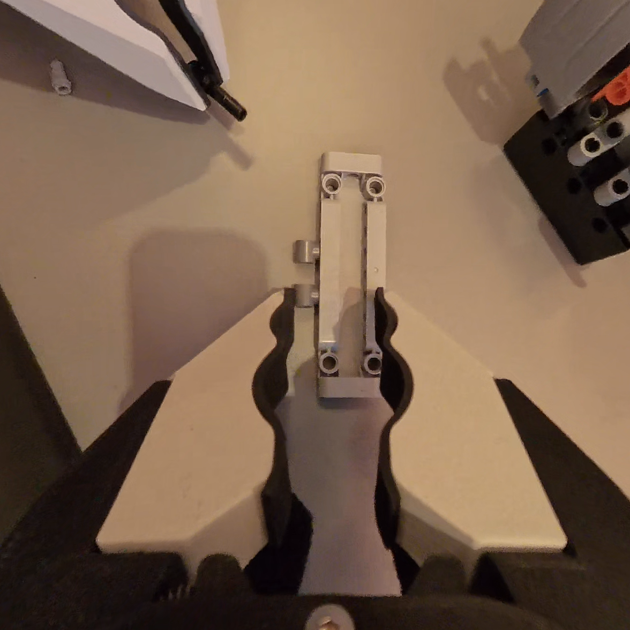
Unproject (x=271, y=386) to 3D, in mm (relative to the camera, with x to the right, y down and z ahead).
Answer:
(-10, 17, 101)

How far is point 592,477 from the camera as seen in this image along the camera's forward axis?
0.227 feet

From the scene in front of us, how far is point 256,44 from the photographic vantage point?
0.171 meters

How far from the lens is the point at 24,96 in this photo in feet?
0.543

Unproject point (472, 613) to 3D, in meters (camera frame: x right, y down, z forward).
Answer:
(0.019, 0.036, 0.048)

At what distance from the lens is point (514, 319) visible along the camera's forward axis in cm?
16.4

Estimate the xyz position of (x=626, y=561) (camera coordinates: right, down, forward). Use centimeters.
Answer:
(4.4, 3.5, 5.7)

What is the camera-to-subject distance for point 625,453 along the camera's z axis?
0.159 metres

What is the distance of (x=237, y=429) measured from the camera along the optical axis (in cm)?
8.1

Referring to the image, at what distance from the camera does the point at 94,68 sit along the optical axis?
0.550 ft

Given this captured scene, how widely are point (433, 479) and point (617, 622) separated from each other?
0.029 metres

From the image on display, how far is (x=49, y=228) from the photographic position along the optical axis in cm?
16.1

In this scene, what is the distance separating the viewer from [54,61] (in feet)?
0.535
